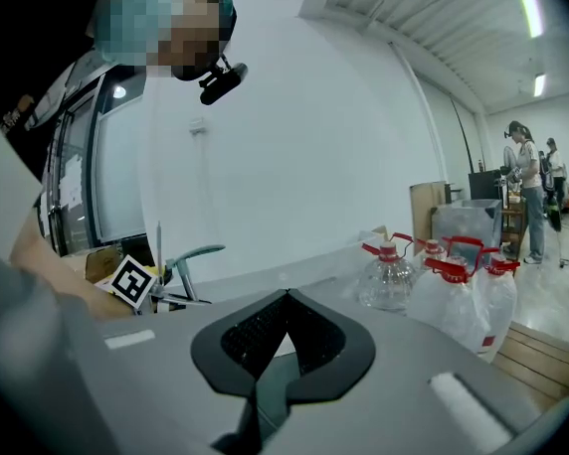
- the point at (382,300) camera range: 461 mm
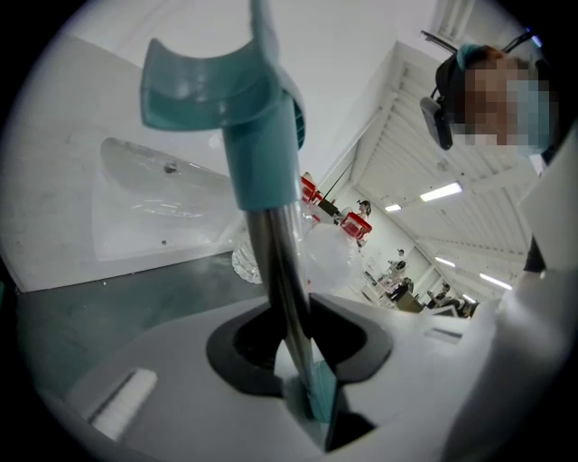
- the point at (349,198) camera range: 5611 mm
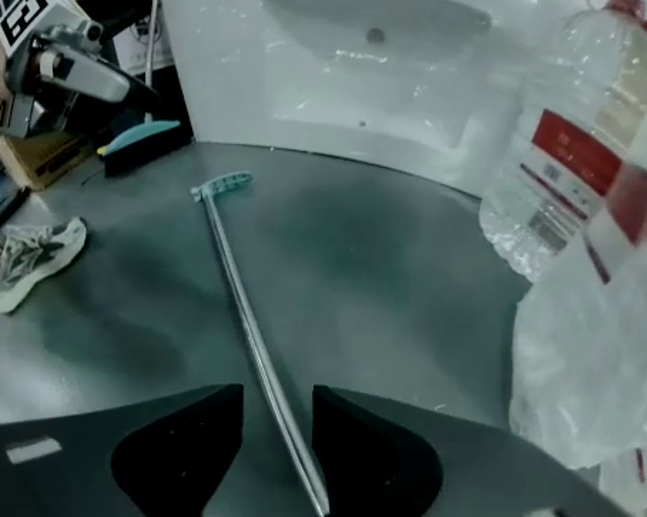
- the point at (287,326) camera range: 226 mm
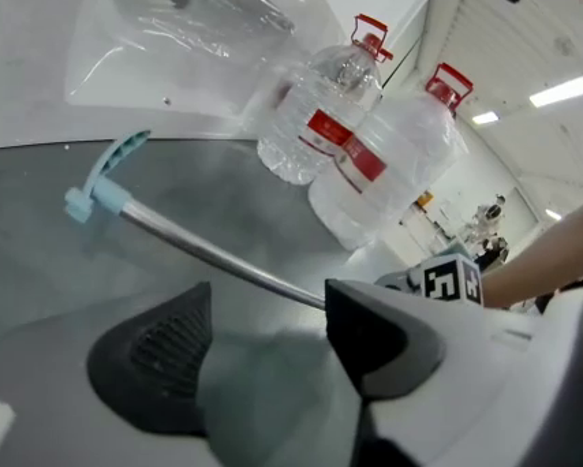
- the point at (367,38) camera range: 403 mm
